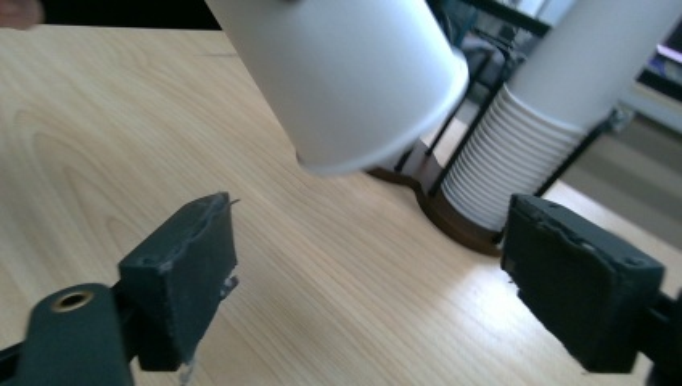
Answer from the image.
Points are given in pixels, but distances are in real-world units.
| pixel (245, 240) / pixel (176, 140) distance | 0.11 m |
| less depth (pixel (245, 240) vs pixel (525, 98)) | pixel (245, 240) |
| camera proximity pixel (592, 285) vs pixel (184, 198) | pixel (592, 285) |
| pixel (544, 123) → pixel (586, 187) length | 1.39 m |
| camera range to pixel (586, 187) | 1.36 m |
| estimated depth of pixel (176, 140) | 0.26 m |
